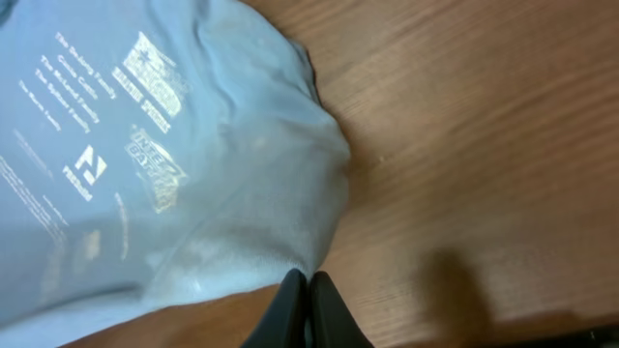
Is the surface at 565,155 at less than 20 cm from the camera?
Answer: No
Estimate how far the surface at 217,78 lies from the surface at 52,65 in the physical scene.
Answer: Approx. 23.7 cm
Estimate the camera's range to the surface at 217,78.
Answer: Approx. 31.4 cm
